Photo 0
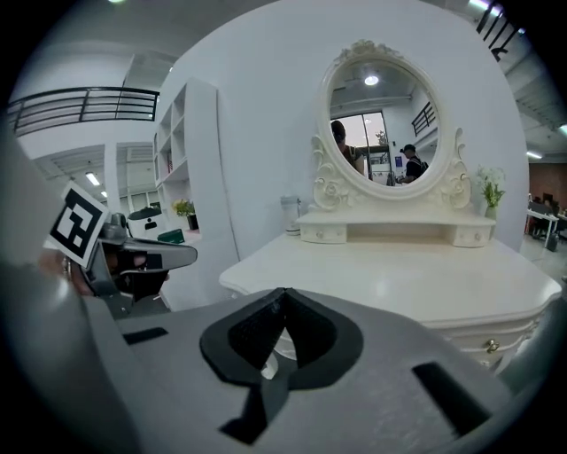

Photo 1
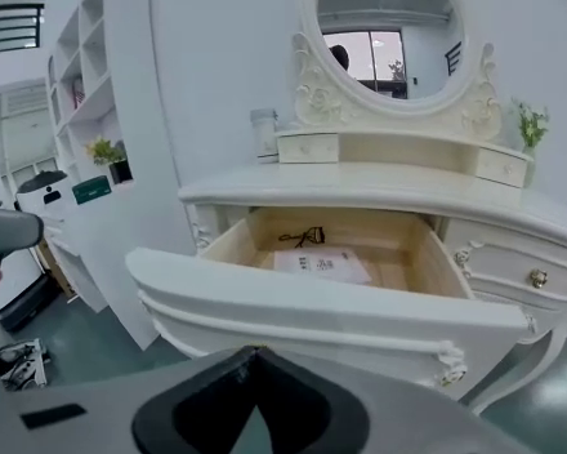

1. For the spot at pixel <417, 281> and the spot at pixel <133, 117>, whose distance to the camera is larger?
spot at pixel <133, 117>
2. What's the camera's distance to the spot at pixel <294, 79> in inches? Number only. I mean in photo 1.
23.9
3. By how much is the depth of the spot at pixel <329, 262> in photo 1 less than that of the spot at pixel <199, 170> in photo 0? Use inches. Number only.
15.6
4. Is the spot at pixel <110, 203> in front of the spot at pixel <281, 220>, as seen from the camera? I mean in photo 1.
no
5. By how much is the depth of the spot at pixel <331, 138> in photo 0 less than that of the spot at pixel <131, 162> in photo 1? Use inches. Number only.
8.4
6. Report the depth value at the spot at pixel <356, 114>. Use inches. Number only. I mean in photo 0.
16.5
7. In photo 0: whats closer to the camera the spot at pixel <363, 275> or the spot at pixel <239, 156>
spot at pixel <363, 275>
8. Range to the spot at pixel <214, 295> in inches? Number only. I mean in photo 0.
32.0
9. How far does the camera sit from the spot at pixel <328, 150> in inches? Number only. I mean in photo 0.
18.6
